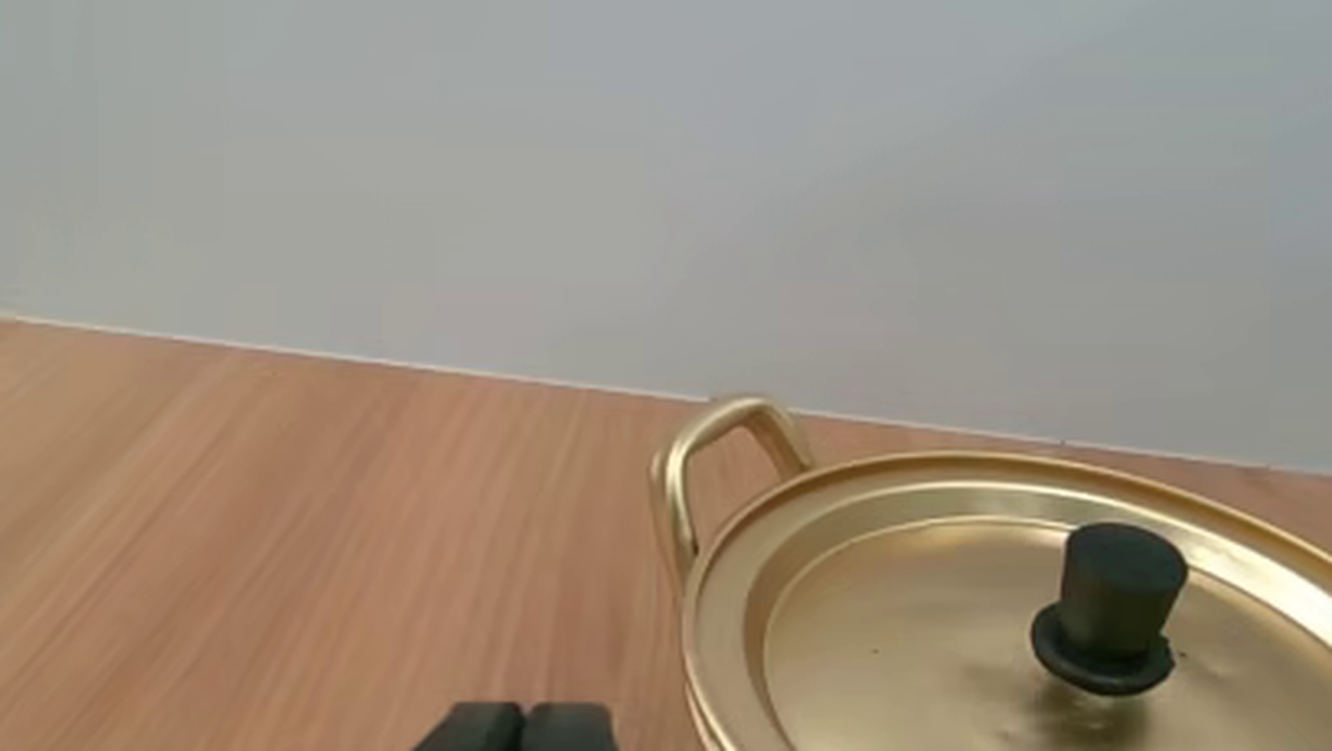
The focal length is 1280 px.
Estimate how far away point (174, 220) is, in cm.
49.1
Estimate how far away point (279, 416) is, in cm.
46.8
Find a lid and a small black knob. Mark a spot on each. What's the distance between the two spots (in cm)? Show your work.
Lid: pixel (1069, 710), depth ≈ 24.4 cm
Small black knob: pixel (1105, 644), depth ≈ 24.6 cm
Gap in the image plane ≈ 1.4 cm
Depth gap = 24.6 - 24.4 = 0.2 cm
Total distance = sqrt(gap in the image plane^2 + depth gap^2) = sqrt(1.4^2 + 0.2^2) = 1.4 cm
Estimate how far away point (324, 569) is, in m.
0.387
